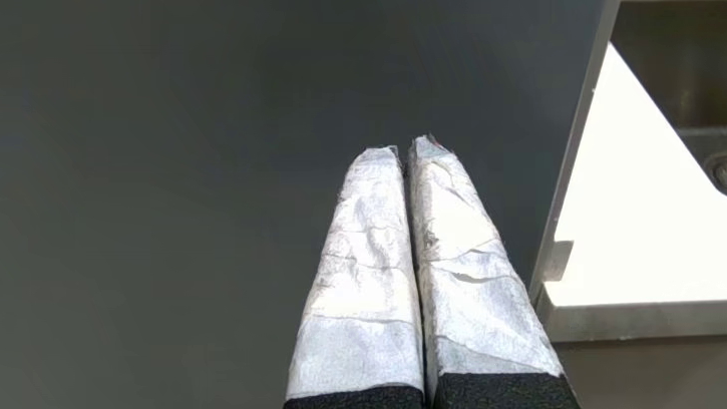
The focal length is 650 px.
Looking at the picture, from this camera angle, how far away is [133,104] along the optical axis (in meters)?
0.226

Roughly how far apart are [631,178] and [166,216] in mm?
419

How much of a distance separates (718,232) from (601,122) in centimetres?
14.9

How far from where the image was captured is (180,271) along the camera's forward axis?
0.931ft

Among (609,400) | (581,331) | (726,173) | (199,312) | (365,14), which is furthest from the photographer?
(726,173)

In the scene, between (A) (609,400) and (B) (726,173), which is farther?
(B) (726,173)

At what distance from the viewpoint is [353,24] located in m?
0.218

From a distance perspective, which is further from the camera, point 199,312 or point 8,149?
point 199,312

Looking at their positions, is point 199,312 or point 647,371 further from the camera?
point 647,371

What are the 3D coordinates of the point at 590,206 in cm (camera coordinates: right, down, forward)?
(18.0, 0.1, 52.2)

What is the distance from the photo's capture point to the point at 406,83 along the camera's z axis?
236 mm

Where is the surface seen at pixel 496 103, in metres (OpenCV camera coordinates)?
(0.050, -0.038, 0.246)

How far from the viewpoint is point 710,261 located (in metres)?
0.479

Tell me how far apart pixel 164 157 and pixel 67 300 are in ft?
0.322

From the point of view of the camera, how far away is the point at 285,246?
0.910ft

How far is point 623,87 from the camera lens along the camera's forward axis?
654 mm

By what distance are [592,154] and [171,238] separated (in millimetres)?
412

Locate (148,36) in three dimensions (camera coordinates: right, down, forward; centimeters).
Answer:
(-7.1, -5.6, 21.2)

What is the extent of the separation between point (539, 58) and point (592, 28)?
0.020 m

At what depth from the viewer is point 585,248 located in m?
0.488

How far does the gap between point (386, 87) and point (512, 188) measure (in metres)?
0.077

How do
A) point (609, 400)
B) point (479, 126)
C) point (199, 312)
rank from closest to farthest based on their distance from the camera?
1. point (479, 126)
2. point (199, 312)
3. point (609, 400)

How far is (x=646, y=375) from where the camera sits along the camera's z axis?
538 mm
